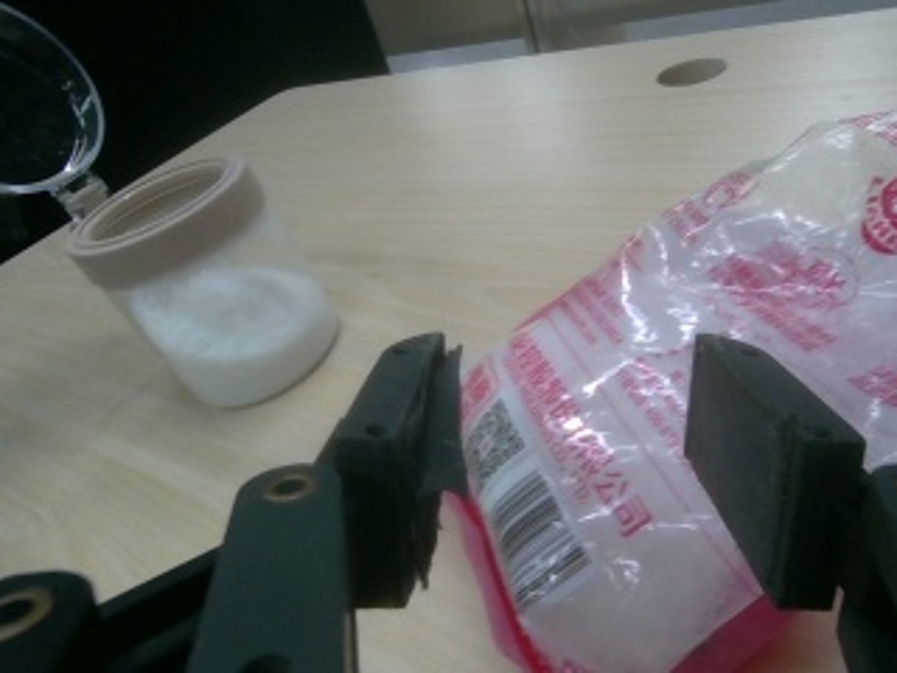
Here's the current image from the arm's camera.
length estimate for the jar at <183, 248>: 4.5 inches
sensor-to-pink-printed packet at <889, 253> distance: 6.4 inches
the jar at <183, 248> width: 2.9 inches
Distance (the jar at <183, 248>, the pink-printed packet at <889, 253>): 9.5 inches
